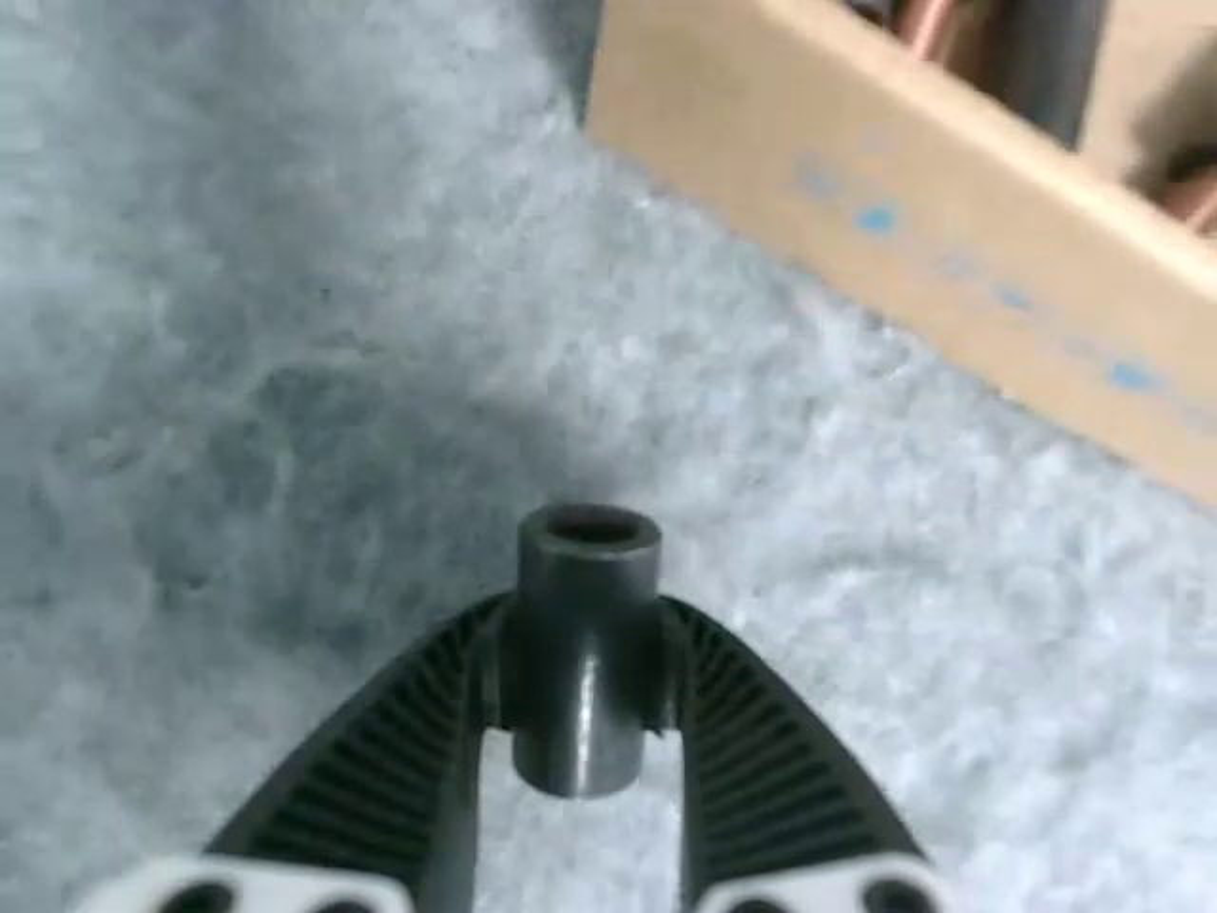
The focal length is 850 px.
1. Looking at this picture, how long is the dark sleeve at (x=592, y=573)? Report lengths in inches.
1.5
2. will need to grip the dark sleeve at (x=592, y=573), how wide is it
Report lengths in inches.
0.9
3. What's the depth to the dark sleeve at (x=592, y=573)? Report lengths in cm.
10.4
